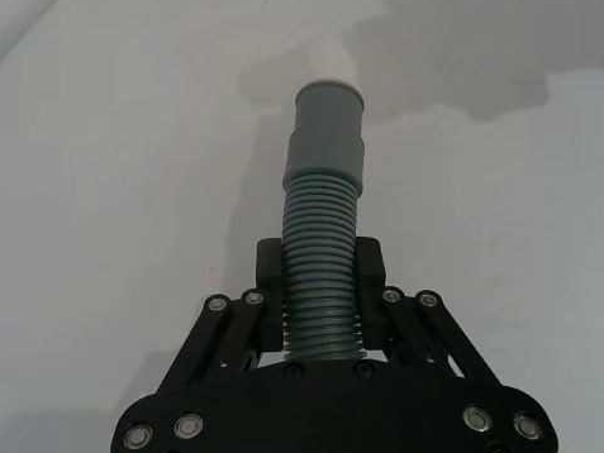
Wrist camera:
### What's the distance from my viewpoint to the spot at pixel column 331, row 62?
21.0 centimeters

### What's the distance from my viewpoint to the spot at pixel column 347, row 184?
14.8 centimeters

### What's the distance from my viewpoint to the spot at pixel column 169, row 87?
20.7 centimeters

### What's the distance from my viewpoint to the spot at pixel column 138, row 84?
20.8 centimeters

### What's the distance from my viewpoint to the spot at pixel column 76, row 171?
19.3 centimeters

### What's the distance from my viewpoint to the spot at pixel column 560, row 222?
18.4 centimeters

